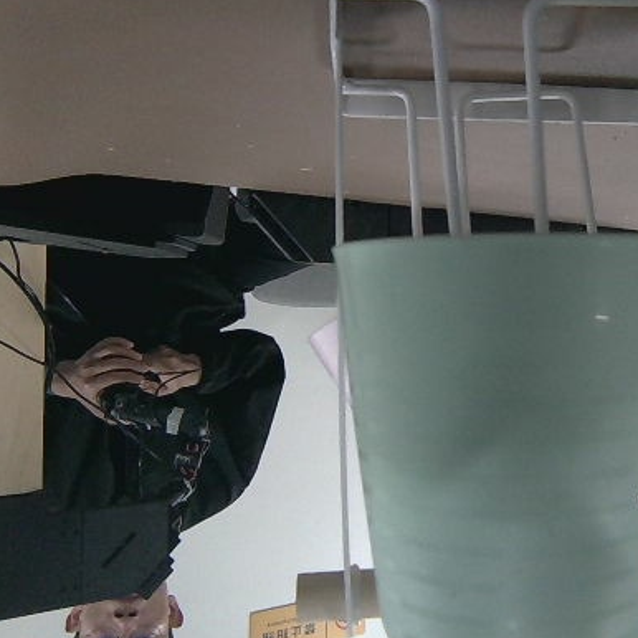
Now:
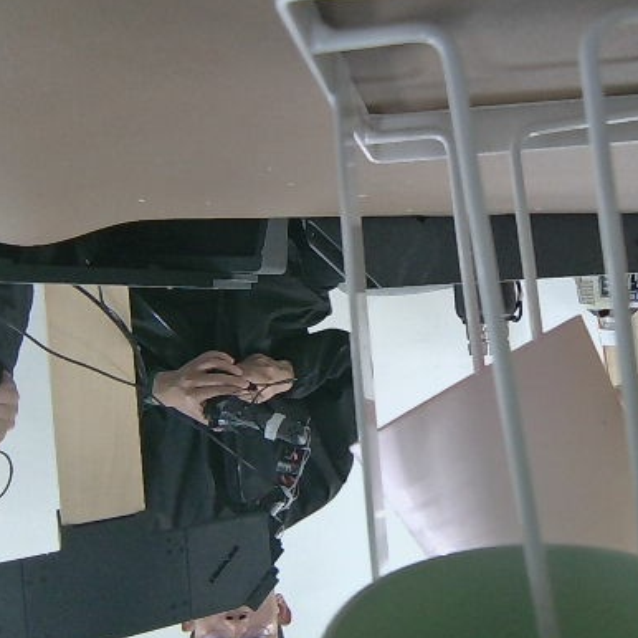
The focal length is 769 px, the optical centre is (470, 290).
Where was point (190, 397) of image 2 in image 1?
[89, 385]
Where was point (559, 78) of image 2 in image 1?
[492, 60]
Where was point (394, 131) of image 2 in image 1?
[365, 86]
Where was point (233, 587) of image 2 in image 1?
[127, 573]
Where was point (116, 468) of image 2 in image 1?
[16, 445]
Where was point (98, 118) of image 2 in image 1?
[118, 51]
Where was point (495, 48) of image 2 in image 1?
[450, 25]
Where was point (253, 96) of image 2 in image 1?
[252, 47]
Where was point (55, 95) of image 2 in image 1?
[95, 24]
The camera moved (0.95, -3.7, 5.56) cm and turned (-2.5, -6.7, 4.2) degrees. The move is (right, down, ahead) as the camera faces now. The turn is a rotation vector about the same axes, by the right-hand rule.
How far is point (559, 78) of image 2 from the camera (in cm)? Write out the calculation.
Same point in image 1: (492, 60)
Lens distortion: small
Corrected for the turn = (492, 60) rotated by (2.5, 6.7, -4.2) degrees = (565, 16)
Disparity in y = 16 - 78 = -62 px
Pixels from centre = 16 - 290 = -274 px
Depth = (focal length * move down - pixels from centre * move ahead) / disparity = (769 * (-3.7) - (-274) * 5.56) / (-62) = (-2845.3 - (-1523.44)) / (-62) = -1321.86 / (-62) = 21.3 cm
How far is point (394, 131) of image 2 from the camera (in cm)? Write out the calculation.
Same point in image 1: (365, 86)
Lens distortion: small
Corrected for the turn = (365, 86) rotated by (2.5, 6.7, -4.2) degrees = (439, 57)
Disparity in y = 57 - 131 = -74 px
Pixels from centre = 57 - 290 = -233 px
Depth = (focal length * move down - pixels from centre * move ahead) / disparity = (769 * (-3.7) - (-233) * 5.56) / (-74) = (-2845.3 - (-1295.48)) / (-74) = -1549.82 / (-74) = 20.9 cm
